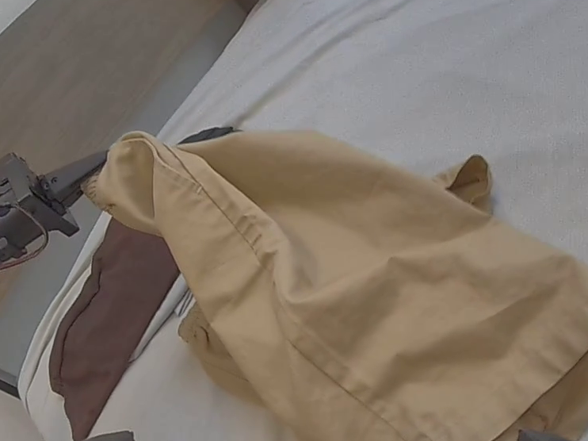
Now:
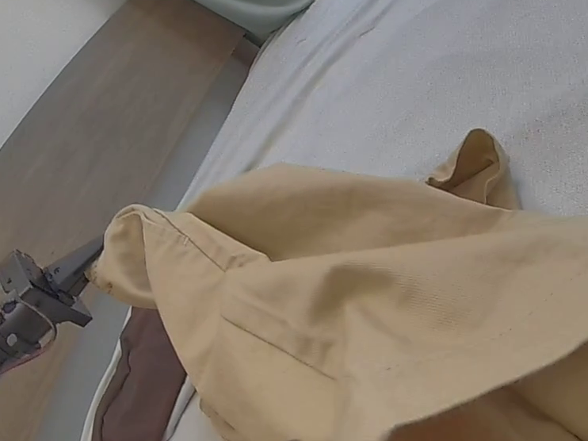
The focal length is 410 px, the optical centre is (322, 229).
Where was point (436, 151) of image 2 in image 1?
[431, 156]
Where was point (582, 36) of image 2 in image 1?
[570, 95]
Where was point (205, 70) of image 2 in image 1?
[204, 6]
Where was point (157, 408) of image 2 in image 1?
[129, 328]
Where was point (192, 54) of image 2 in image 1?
out of view
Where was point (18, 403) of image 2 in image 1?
out of view
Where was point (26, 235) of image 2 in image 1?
[2, 137]
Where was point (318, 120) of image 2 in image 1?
[320, 92]
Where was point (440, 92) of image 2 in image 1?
[441, 103]
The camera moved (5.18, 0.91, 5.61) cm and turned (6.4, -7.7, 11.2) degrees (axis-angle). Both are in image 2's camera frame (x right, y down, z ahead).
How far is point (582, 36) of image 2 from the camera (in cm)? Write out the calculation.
Match in image 1: (570, 95)
Lens distortion: too large to triangulate
Depth by eye ~ 24.5 cm
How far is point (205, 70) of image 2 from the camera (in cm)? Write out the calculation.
Match in image 1: (204, 6)
Lens distortion: too large to triangulate
Depth by eye ~ 126.0 cm
